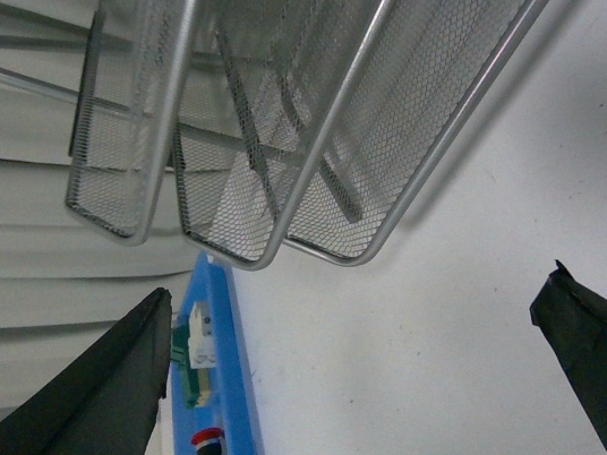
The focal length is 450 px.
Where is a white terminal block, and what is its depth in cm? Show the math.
Position in the image: (203, 358)
Edges: (196, 302), (203, 366)
Apparent span = sqrt((203 - 196)^2 + (366 - 302)^2) = 64 px
Real span ≈ 8.1 cm
Depth = focal length * real span / apparent span = 450 * 8.1 / 64 = 57.0 cm
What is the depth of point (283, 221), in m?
0.207
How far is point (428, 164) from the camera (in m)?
0.205
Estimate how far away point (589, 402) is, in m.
0.087
